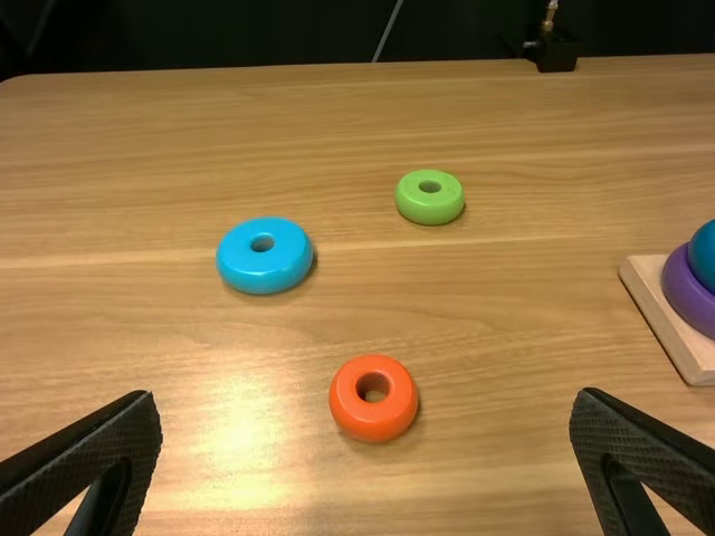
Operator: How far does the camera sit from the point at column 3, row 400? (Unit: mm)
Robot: Somewhere near 228 millimeters.
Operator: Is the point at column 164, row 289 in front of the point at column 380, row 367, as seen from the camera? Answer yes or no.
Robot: no
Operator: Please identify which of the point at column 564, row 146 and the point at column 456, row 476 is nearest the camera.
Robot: That would be the point at column 456, row 476.
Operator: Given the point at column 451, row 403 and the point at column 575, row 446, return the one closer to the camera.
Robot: The point at column 575, row 446 is the nearer one.
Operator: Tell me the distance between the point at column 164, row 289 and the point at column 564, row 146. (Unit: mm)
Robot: I'd say 366 millimeters.
